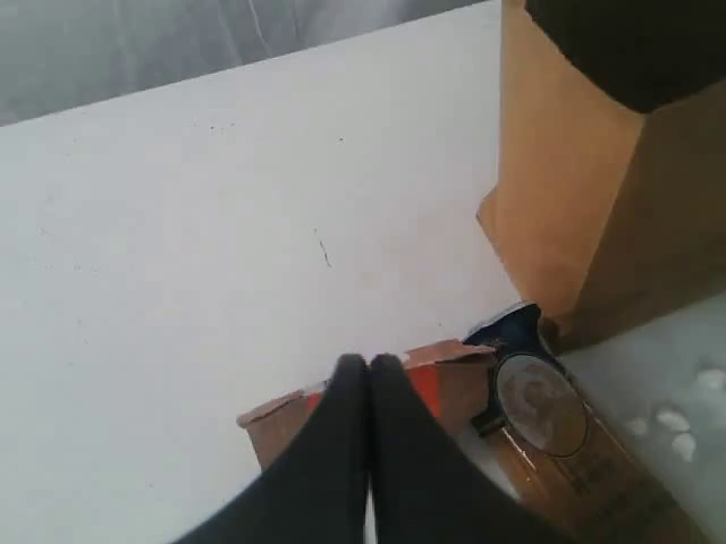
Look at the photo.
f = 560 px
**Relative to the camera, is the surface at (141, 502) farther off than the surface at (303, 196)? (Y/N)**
N

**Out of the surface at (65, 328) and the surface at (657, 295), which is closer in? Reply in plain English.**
The surface at (657, 295).

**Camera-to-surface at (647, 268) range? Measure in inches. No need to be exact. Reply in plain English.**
It's about 14 inches away.

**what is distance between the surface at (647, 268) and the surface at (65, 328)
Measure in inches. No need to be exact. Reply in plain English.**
It comes to 18 inches.

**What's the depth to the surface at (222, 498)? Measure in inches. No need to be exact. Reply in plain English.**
15 inches from the camera.

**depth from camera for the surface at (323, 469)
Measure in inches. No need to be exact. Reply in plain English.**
Approximately 3 inches.

